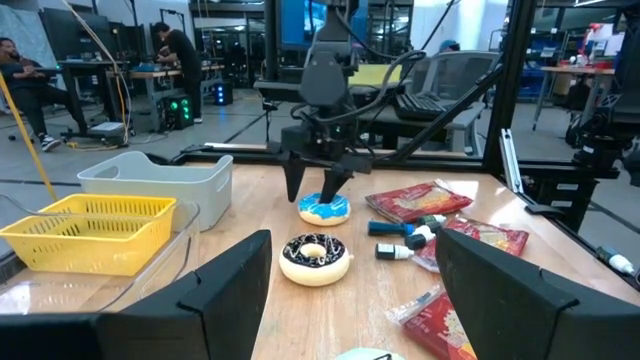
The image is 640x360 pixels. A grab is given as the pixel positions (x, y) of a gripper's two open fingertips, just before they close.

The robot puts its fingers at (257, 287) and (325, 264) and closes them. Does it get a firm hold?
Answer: No

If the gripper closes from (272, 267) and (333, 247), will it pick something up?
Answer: Yes

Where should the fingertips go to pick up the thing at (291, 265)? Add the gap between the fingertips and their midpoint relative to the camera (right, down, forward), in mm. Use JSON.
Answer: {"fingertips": [[277, 262], [349, 275]], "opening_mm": 90, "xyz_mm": [-12, 103, 391]}

